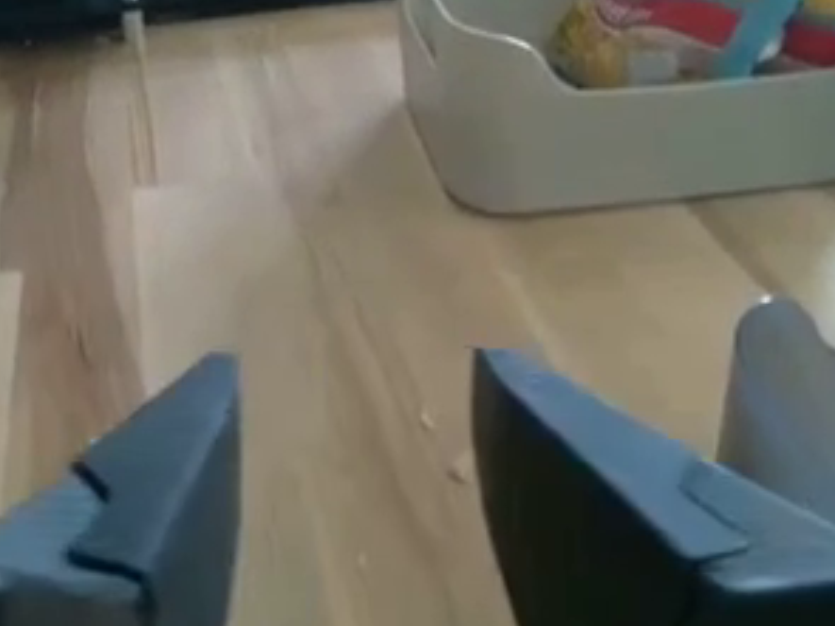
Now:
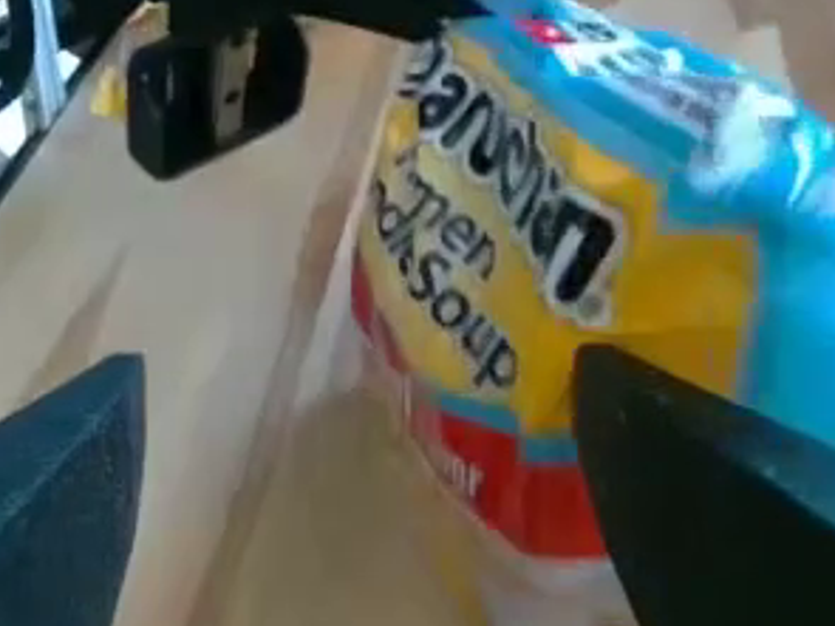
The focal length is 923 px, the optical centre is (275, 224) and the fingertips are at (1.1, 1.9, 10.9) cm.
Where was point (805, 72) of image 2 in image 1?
[29, 309]
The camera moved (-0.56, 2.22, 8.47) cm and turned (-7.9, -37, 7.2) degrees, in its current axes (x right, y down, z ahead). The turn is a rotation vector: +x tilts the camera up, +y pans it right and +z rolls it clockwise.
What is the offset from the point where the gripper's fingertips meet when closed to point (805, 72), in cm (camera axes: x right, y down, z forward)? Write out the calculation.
Same point in image 1: (29, 309)
Lens distortion: small
With the camera's turn undone = (29, 309) rotated by (7.9, 37, -7.2) degrees = (653, 170)
Shift in x = 653 - 805 = -152 px
Pixels from centre = 653 - 275 = 378 px
Depth = (focal length * move right - pixels from centre * move ahead) / shift = (923 * (-0.56) - 378 * 8.47) / (-152) = (-516.88 - 3201.66) / (-152) = -3718.54 / (-152) = 24.5 cm
Right of the camera = (x - centre x) * depth / focal length = (805 - 275) * 24.5 / 923 = 14.1 cm
Down from the camera = (y - centre y) * depth / focal length = (72 - 224) * 24.5 / 923 = -4.0 cm
From the fingertips = (right, down, depth) - fingertips = (14.1, -4.0, 24.5) - (1.1, 1.9, 10.9) = (13.0, -5.9, 13.6) cm
Is that point where the fingertips would close? no
